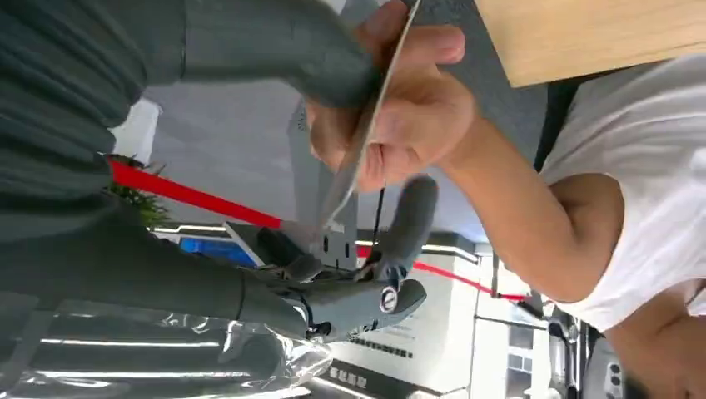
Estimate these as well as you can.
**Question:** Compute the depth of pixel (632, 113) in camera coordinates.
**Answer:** 0.517 m.

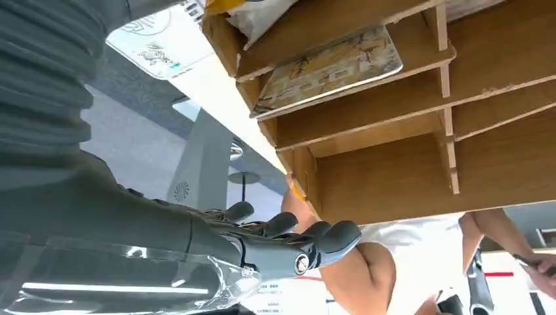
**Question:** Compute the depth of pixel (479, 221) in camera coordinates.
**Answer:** 0.895 m.

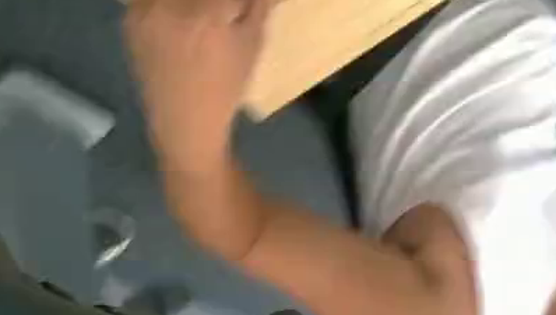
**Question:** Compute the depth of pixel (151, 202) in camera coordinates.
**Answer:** 2.022 m.

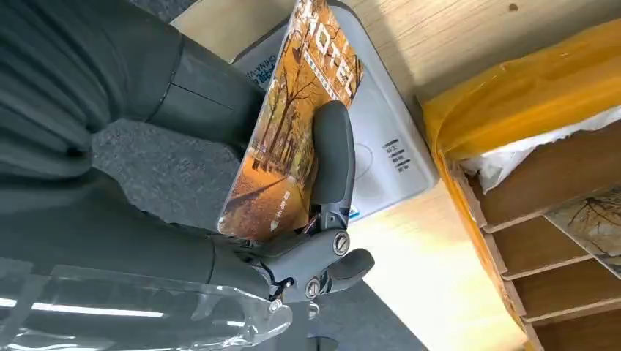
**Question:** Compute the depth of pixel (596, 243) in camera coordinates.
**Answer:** 0.110 m.

